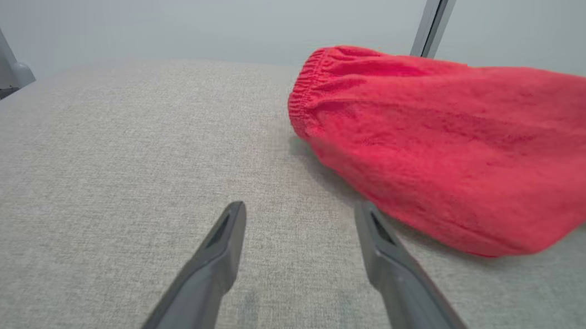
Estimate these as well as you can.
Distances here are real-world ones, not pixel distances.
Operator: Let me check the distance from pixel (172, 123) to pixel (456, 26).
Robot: approx. 68.0 cm
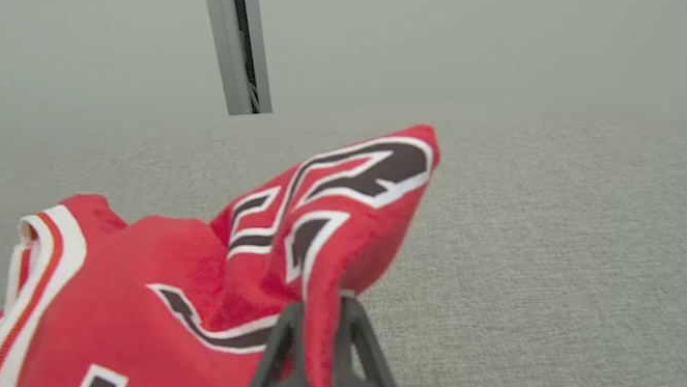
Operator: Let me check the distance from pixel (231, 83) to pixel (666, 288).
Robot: approx. 62.7 cm
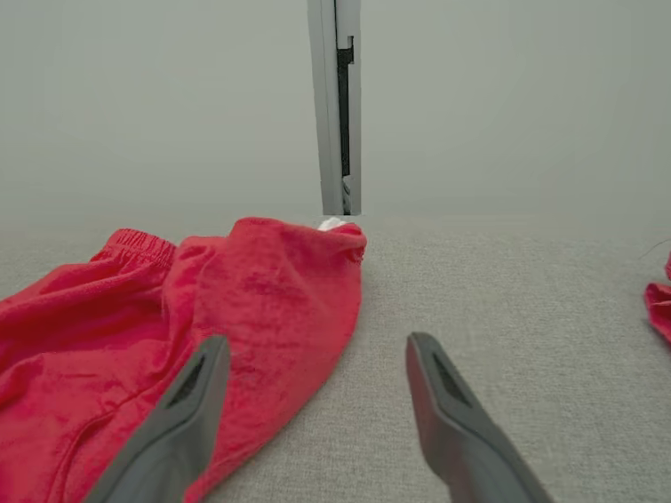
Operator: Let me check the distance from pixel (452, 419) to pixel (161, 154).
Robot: approx. 73.6 cm
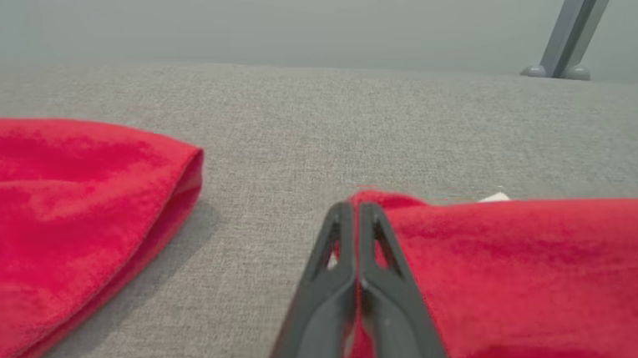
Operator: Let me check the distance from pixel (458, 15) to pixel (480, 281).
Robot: approx. 48.6 cm
